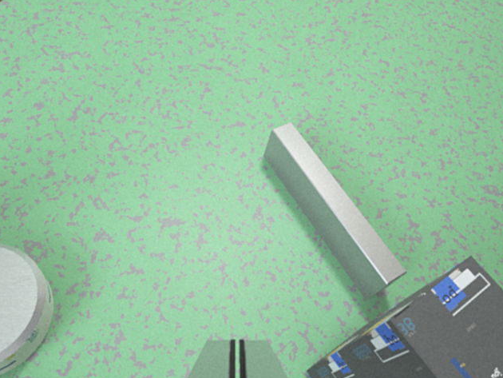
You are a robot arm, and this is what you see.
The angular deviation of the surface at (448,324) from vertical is 90 deg.
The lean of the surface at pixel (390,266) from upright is 90 deg.
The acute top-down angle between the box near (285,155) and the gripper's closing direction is 60 deg.
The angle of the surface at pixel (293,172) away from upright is 0 deg.
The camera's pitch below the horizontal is 58 deg.
